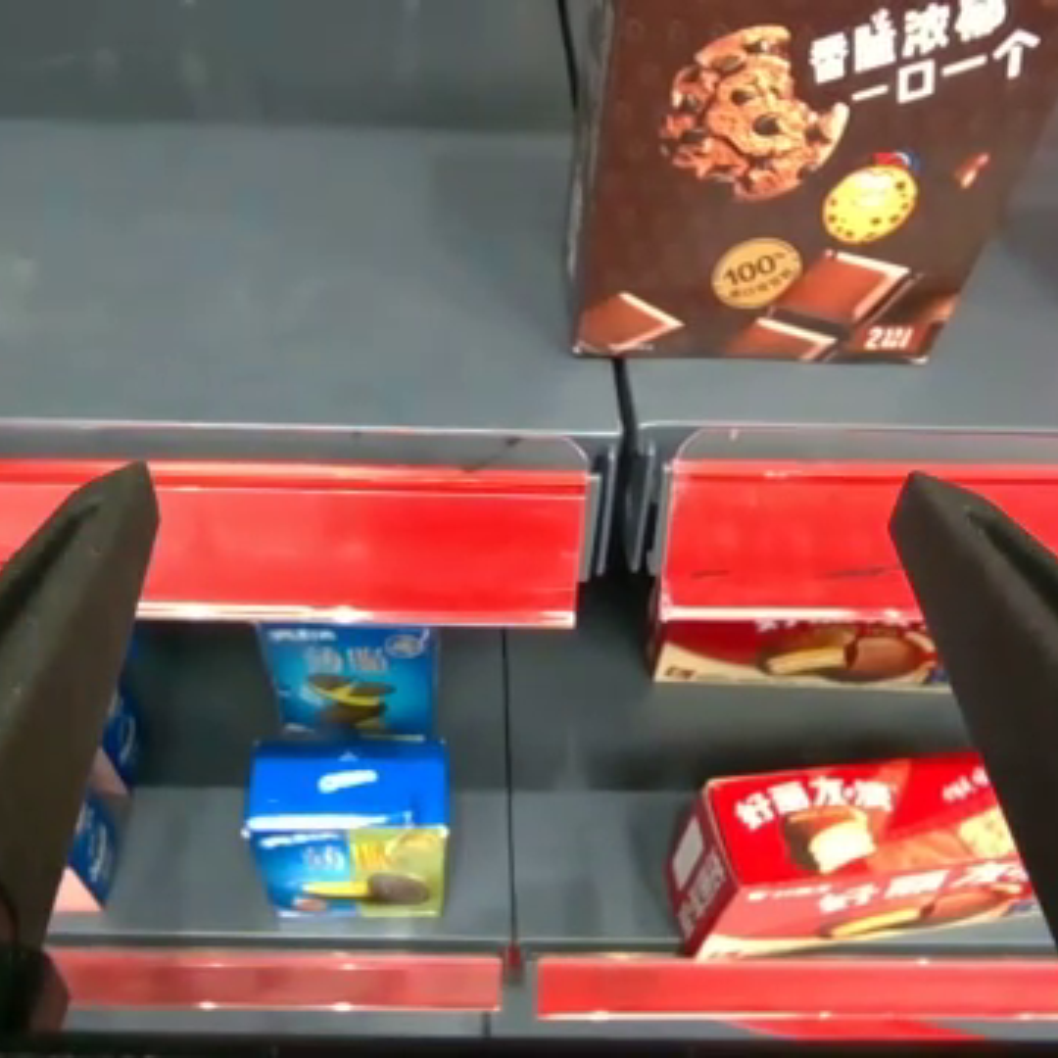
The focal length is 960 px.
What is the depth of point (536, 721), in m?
0.64
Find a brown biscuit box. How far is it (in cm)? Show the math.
Pixel: (809, 130)
Edge pixels: (577, 182), (1012, 182)
Size in pixels = 1012 - 577 = 435 px
True size ~ 9.2 cm
Depth = focal length * true size / size in pixels = 960 * 9.2 / 435 = 20.3 cm
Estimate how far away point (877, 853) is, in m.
0.47
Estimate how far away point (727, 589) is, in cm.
23.7
